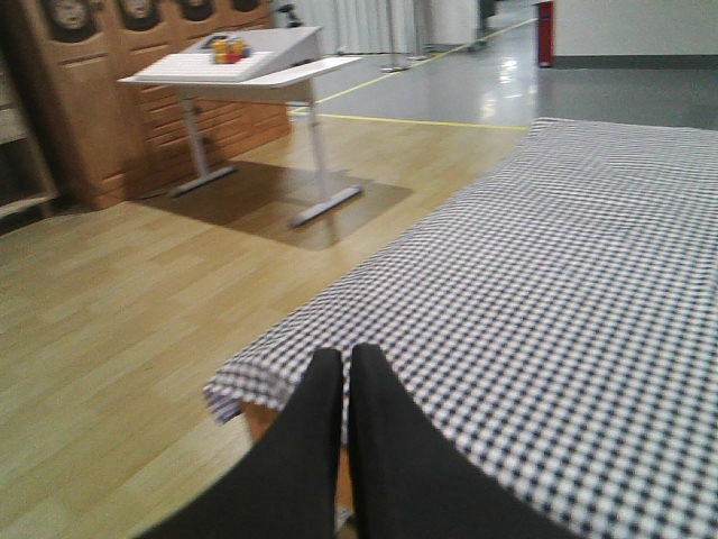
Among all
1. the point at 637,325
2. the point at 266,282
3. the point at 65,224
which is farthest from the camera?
the point at 65,224

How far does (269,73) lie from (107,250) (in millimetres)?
1116

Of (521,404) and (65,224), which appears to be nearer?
(521,404)

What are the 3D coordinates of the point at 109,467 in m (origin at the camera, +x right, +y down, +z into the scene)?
(-0.591, 0.551, 1.402)

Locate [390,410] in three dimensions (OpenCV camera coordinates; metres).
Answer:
(0.007, 0.026, 0.089)

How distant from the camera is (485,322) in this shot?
2.934 feet

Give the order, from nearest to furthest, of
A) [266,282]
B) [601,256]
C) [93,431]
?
1. [601,256]
2. [93,431]
3. [266,282]

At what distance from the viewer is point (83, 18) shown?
2850 millimetres

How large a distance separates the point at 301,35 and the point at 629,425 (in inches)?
92.54

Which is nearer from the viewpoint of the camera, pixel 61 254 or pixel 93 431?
pixel 93 431

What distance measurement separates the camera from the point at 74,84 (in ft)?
9.456

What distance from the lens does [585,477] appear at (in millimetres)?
618

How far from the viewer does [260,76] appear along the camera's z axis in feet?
8.111

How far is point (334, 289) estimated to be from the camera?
1098 millimetres

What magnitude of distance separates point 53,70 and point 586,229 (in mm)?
2682

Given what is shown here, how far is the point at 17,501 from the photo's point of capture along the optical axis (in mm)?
1338

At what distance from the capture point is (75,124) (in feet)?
9.587

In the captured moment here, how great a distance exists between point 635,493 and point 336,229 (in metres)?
1.993

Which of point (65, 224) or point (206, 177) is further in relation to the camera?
point (206, 177)

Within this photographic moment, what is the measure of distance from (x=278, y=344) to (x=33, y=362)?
132.0cm

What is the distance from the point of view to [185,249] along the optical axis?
251.9 centimetres

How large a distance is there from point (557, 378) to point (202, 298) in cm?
158.9

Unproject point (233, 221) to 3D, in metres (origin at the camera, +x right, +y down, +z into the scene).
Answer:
(-0.554, -0.124, 2.743)
